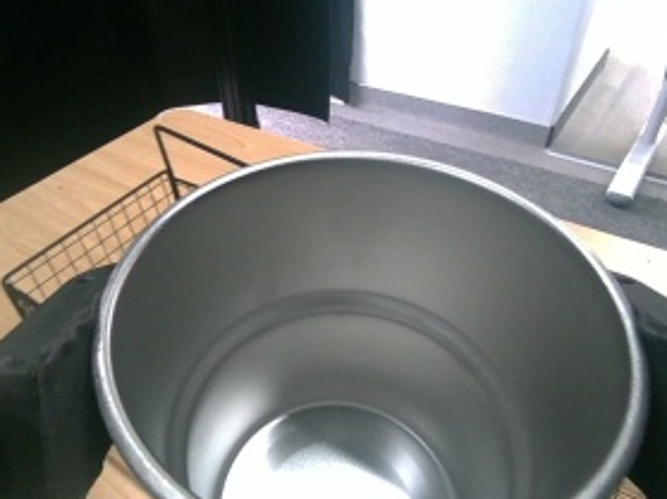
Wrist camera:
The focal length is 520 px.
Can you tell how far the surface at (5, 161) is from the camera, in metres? about 1.178 metres
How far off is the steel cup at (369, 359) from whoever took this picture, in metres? about 0.124 metres
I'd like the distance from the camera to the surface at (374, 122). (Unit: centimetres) about 211.2 centimetres
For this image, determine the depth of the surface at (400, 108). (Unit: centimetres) about 211.9 centimetres
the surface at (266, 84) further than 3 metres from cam nope
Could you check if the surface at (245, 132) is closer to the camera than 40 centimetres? nope
